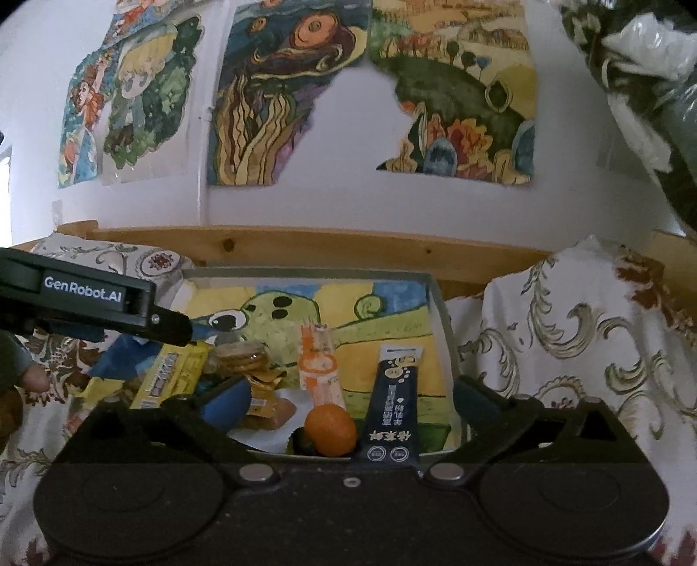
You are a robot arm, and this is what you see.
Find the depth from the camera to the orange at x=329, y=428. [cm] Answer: 19.4cm
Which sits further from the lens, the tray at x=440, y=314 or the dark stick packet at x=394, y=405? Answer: The tray
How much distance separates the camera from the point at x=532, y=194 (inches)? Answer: 16.2in
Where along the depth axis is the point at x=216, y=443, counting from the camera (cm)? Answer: 6.6cm
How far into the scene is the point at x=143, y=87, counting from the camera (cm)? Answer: 44.6cm
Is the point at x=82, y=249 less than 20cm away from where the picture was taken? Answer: Nope
